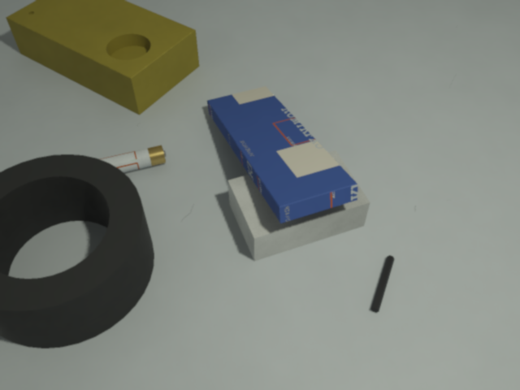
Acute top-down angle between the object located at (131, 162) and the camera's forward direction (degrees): 72
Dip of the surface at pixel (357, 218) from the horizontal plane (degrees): 90
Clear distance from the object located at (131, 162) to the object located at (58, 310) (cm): 2
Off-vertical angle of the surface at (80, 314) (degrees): 0
